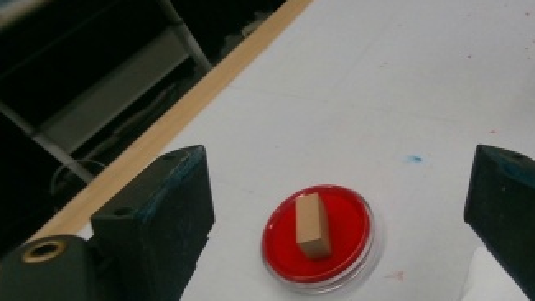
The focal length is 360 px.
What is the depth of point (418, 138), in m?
0.282
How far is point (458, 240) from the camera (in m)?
0.220
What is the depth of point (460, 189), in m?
0.241
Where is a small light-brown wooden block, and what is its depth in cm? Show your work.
Location: (311, 219)
Edge pixels: (311, 194), (314, 257)
Size in the image = √((314 - 311)² + (257 - 194)²) = 63 px
Physical size ≈ 3.9 cm
Depth = focal length · physical size / size in the image = 360 · 3.9 / 63 = 22.3 cm
